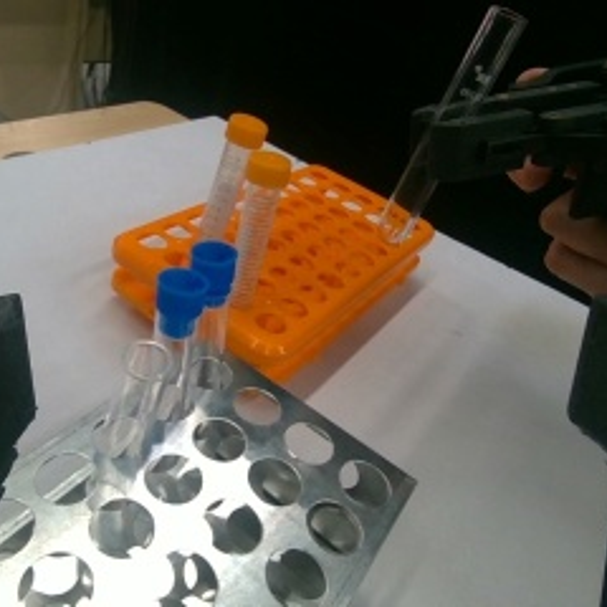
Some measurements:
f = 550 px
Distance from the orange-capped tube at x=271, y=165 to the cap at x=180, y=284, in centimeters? 9.9 centimeters.
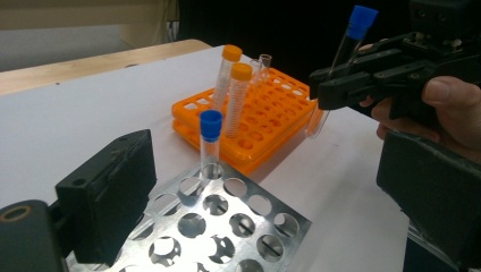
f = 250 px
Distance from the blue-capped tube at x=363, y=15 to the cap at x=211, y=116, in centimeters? 12.6 centimeters.
